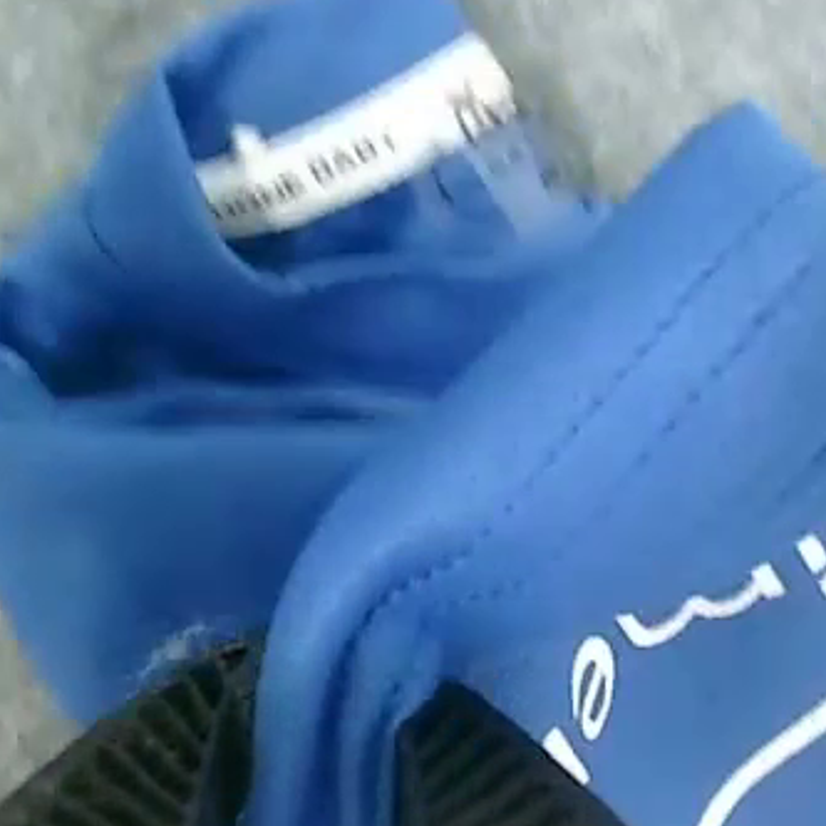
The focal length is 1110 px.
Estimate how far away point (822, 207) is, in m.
0.102
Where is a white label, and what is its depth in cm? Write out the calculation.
Position in the image: (370, 145)
Edge pixels: (210, 203), (507, 78)
Apparent size = √((507 - 210)² + (203 - 78)²) = 322 px
Physical size ≈ 4.3 cm
Distance from the camera = focal length · physical size / apparent size = 1110 · 4.3 / 322 = 14.8 cm
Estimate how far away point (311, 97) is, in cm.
14.3
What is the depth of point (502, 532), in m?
0.112
